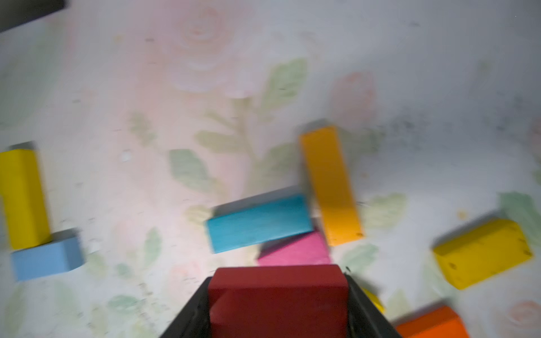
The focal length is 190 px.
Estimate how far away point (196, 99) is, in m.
0.179
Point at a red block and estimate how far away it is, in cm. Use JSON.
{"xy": [265, 302], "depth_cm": 7.3}
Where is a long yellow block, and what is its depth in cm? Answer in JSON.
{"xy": [320, 142], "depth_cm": 15.4}
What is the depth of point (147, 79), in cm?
18.3
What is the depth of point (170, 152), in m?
0.183
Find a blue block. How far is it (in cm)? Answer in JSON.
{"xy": [277, 220], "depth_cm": 16.2}
